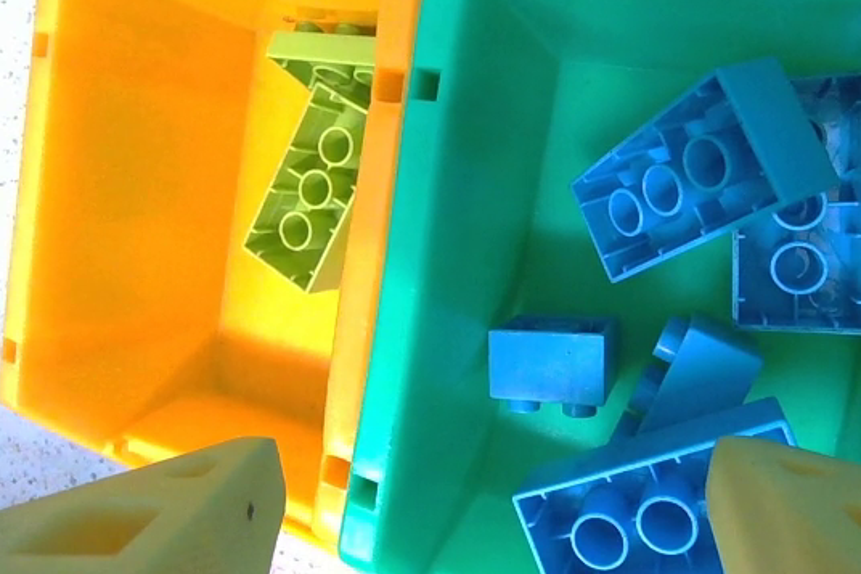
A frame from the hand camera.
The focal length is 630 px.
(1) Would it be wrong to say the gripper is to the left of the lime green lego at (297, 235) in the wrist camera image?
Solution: yes
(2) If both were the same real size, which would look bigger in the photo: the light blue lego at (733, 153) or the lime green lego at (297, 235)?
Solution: the light blue lego
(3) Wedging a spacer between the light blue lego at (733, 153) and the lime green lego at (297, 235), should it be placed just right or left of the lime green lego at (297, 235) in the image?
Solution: right
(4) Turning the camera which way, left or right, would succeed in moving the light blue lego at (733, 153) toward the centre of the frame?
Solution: right
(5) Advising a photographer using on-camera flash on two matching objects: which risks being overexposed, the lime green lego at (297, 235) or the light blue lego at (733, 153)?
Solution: the light blue lego
